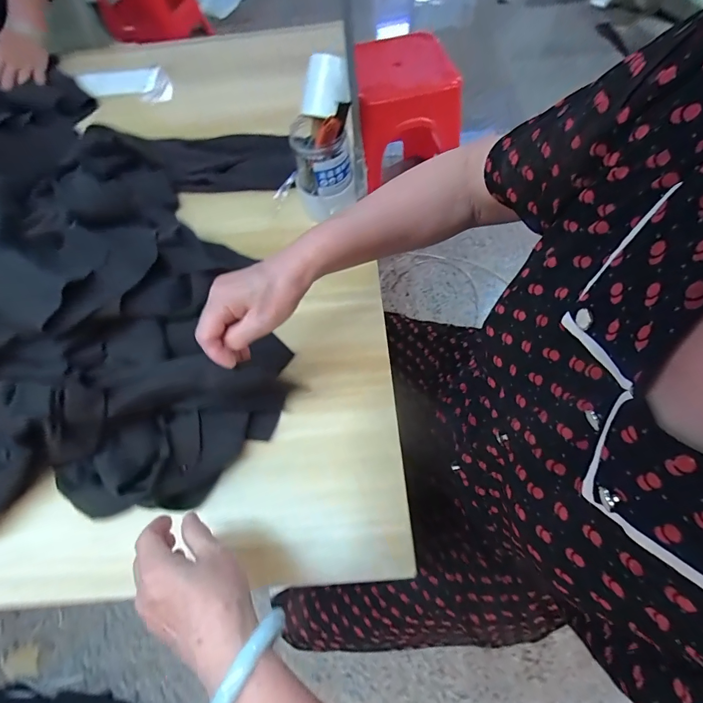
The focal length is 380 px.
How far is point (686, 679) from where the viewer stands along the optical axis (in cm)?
17.4

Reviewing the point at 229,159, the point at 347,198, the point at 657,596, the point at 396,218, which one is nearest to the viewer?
the point at 657,596

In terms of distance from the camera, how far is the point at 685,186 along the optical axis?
175mm

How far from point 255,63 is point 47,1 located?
22.72 inches

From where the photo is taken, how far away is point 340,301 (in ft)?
1.64

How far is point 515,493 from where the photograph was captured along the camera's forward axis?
266 mm

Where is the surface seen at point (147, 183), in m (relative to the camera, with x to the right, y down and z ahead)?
(-0.307, -0.253, 0.574)

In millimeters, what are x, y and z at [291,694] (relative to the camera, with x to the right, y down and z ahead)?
(-34, 194, 216)

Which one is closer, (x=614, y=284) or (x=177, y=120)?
(x=614, y=284)

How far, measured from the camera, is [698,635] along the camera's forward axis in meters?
0.16

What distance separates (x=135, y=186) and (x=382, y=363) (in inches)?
17.74

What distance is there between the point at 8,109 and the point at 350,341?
0.70 m

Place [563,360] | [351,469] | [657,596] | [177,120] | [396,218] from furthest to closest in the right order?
[177,120] → [351,469] → [396,218] → [563,360] → [657,596]

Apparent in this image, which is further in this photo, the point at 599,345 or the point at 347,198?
the point at 347,198

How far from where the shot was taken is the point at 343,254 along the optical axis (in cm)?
33.5

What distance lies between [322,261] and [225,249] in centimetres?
24.8

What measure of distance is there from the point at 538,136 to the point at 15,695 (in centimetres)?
151.3

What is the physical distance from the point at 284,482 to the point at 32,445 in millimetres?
240

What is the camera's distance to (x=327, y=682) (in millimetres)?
921

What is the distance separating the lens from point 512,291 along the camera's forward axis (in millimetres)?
286

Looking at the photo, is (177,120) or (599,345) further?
(177,120)

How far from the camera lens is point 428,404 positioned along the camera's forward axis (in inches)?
23.11

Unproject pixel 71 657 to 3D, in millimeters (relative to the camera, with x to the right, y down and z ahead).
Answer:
(-713, 779, 973)
